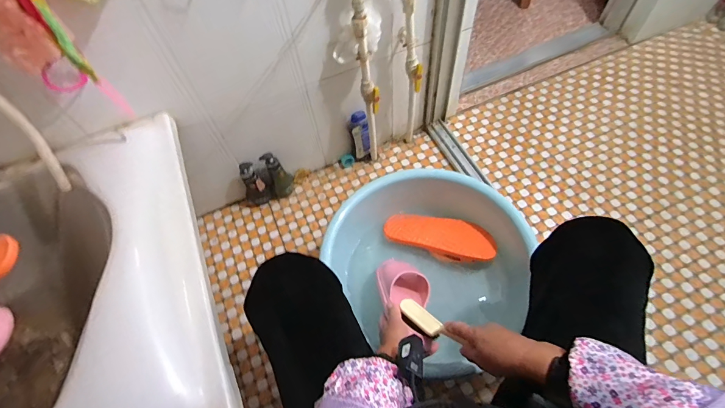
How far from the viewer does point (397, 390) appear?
0.461 m

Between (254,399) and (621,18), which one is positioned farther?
(621,18)

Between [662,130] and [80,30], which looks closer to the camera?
[80,30]

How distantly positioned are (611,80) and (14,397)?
6.584 ft

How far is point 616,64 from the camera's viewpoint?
1317 millimetres

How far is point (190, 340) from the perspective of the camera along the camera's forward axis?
54.2 cm

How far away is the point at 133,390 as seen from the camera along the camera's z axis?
1.690 feet

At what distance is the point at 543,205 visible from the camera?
3.508 feet

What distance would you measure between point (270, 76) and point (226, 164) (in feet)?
1.005

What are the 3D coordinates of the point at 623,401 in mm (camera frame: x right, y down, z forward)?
(265, 201, 368)

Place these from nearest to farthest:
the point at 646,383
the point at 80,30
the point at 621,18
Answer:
the point at 646,383 < the point at 80,30 < the point at 621,18

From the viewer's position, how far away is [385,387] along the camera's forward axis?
1.487ft

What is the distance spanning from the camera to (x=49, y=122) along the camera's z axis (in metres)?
0.762

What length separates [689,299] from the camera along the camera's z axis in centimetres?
85.4

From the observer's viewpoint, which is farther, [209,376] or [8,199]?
[8,199]

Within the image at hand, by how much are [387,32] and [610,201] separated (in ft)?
2.570

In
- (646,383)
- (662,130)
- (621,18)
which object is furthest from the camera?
(621,18)

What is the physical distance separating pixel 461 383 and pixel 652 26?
1427mm

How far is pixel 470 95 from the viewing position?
1332 mm

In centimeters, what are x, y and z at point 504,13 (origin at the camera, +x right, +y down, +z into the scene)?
(61.5, -82.6, 156.7)

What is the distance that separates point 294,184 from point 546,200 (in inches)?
31.44

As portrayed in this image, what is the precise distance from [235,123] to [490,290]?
778 millimetres

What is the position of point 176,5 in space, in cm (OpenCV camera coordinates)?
(-35.8, -38.2, 69.9)
